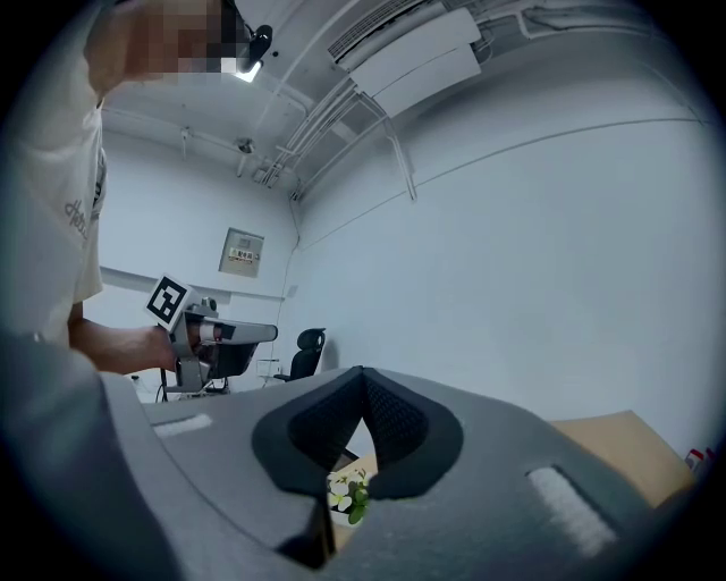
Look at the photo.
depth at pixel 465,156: 82 cm.
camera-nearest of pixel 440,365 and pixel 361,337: Pixel 440,365.
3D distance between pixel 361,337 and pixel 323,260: 89 cm.
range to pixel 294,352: 178 cm.
